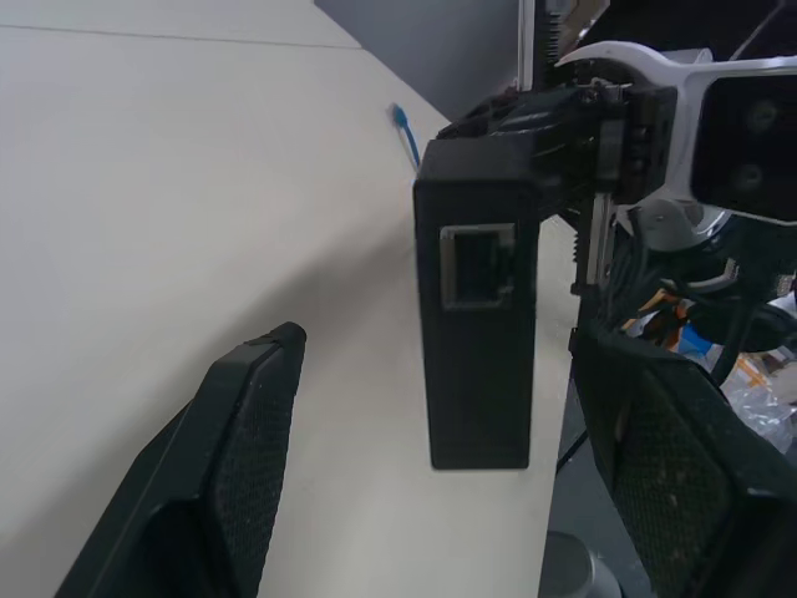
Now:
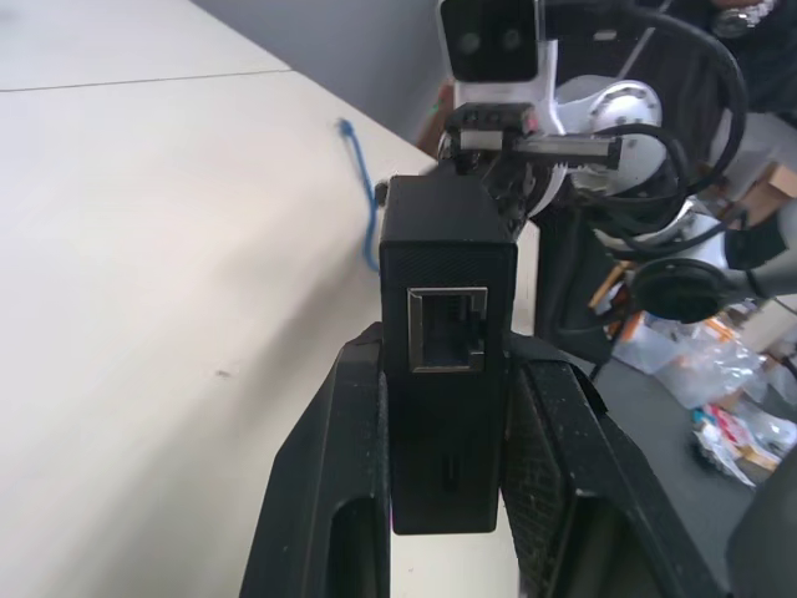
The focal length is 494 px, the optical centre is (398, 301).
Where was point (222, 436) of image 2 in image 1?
hidden
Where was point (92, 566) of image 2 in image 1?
hidden
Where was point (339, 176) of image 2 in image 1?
[392, 165]
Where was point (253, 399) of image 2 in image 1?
hidden
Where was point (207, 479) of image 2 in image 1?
hidden
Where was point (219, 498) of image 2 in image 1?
hidden
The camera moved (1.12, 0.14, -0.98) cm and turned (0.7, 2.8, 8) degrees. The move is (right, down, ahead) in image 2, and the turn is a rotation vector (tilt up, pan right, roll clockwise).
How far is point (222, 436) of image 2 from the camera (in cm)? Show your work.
In image 1: hidden, so can't triangulate
Depth ≈ 20.2 cm
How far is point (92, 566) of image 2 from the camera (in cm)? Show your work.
In image 1: hidden, so can't triangulate
Depth ≈ 14.8 cm
